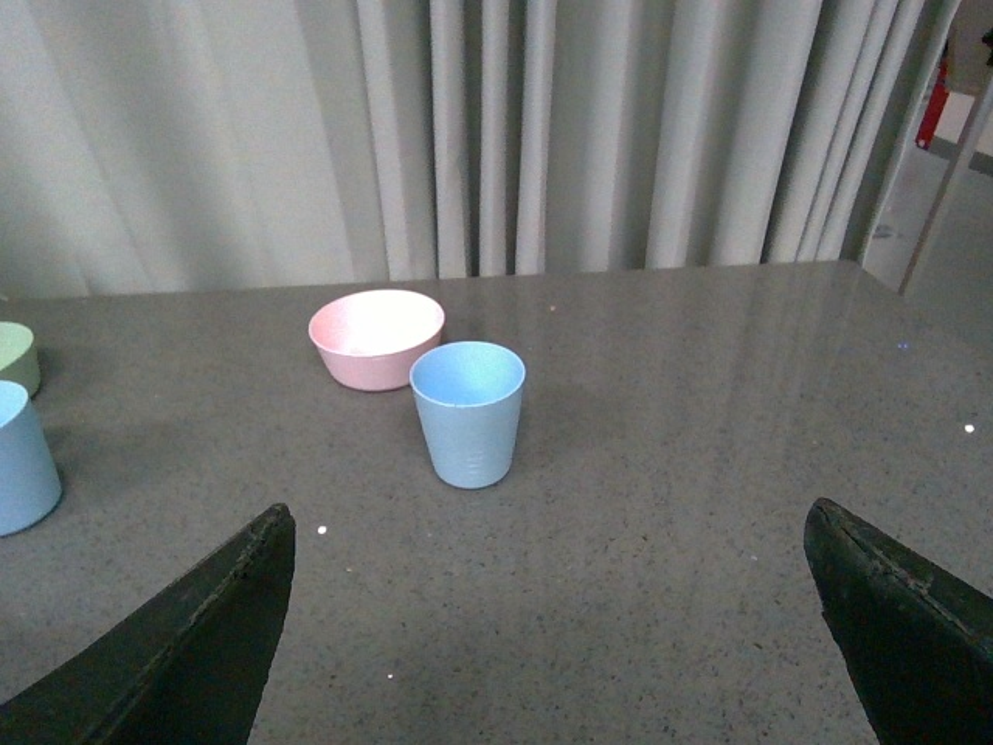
Query: How far is the blue cup at column 467, row 384 from my fingertips? Answer in a sentence.
Result: The fingertips are 0.351m from the blue cup at column 467, row 384.
